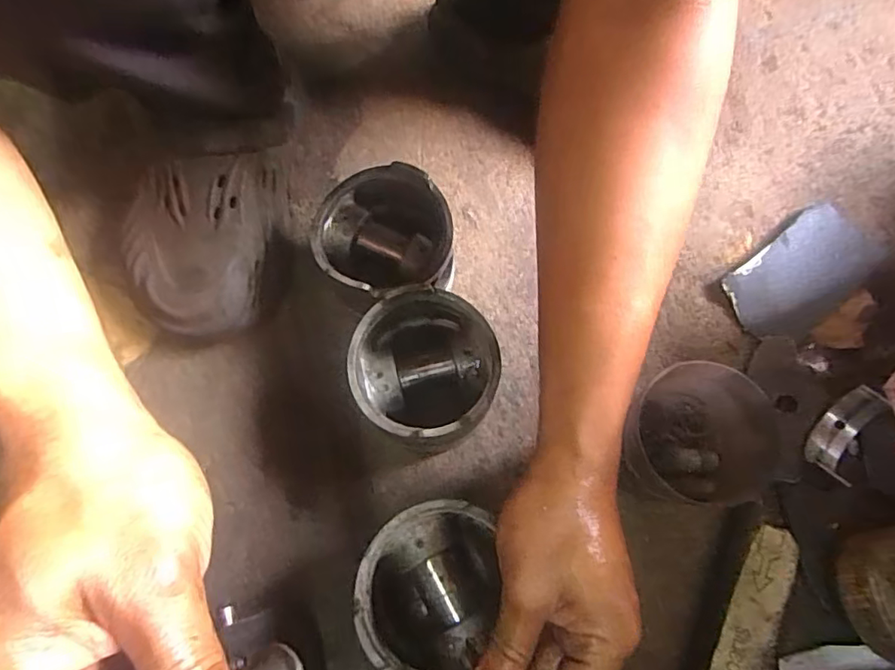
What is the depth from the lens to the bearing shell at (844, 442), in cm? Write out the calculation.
Edge pixels: (866, 385), (824, 473)
Actual span parallel to the image plane ≈ 6.7 cm
Apparent span = √((866 − 824)² + (473 − 385)²) = 98 px
Focal length ≈ 550 px
Distance from the camera = focal length × actual span ÷ apparent span = 550 × 6.7 ÷ 98 = 37.6 cm
